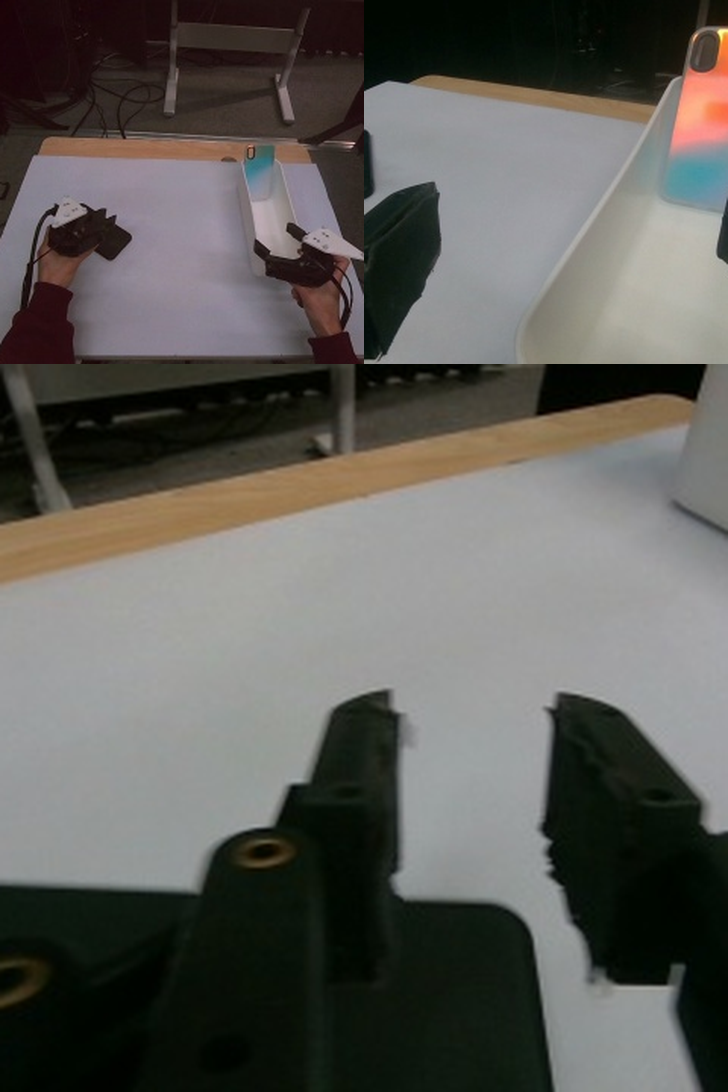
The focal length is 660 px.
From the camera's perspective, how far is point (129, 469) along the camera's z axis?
1.79 m

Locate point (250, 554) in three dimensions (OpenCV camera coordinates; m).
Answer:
(-0.055, -0.086, 0.331)

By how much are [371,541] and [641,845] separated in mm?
292

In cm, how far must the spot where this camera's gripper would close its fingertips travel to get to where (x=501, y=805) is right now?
11.6

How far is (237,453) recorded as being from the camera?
187.9 centimetres

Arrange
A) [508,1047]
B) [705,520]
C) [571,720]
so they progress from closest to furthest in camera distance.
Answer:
[571,720], [508,1047], [705,520]

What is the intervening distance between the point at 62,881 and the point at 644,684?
0.746 ft

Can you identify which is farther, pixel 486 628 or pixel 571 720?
pixel 486 628

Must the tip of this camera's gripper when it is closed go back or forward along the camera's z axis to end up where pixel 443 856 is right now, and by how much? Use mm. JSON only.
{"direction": "forward", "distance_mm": 95}

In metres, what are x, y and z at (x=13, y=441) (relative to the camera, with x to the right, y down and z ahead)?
(-0.884, -0.727, 1.730)

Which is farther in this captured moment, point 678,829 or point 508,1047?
point 508,1047

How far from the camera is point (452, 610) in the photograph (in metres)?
0.30

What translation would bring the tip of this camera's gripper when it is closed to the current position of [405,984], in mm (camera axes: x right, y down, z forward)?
(-7, 58, 56)

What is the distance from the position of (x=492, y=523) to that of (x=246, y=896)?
33.3 cm

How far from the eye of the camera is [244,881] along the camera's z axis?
0.07 metres

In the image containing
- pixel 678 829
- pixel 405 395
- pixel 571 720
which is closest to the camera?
pixel 678 829

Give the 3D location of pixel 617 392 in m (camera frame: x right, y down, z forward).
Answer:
(0.512, -0.677, 1.289)

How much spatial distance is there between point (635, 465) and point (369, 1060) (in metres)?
0.41

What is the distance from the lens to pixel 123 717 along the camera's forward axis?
0.25m

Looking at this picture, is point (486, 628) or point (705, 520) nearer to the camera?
point (486, 628)

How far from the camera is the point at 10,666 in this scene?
0.872ft

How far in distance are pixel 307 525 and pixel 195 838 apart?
200mm

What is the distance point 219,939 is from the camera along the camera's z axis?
0.06m

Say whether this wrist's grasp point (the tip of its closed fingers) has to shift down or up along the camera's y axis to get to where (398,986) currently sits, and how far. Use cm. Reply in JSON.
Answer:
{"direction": "down", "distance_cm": 5.9}

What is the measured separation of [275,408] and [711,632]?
6.887ft

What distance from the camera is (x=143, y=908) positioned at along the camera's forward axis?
18.3 cm

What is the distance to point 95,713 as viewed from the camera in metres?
0.25
